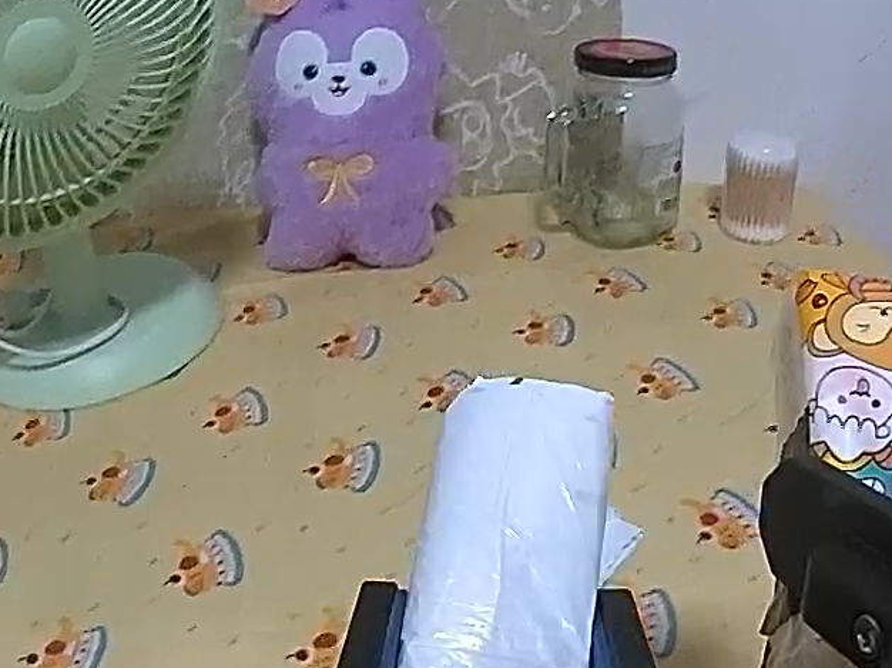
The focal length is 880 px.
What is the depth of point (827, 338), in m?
0.134
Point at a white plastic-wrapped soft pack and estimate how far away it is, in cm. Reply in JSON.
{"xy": [513, 529], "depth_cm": 11.5}
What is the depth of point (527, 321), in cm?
53.9
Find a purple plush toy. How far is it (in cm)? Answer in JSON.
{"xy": [346, 66], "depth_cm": 55.7}
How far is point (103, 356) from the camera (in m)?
0.485
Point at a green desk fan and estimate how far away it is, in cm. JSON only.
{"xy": [14, 14], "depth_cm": 32.3}
